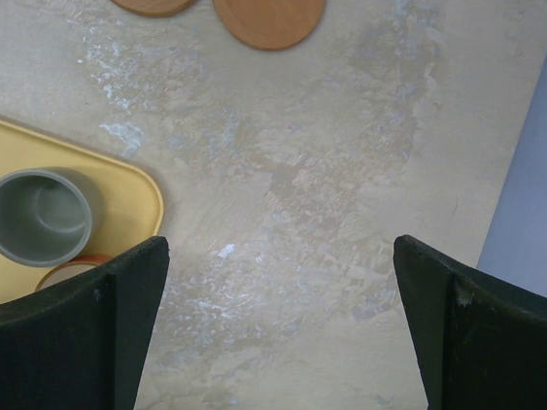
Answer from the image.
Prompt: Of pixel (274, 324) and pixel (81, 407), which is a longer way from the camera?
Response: pixel (274, 324)

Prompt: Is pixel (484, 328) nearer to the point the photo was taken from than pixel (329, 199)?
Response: yes

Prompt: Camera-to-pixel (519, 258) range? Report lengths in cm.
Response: about 36.9 cm

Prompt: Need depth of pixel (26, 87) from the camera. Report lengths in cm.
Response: about 28.5 cm

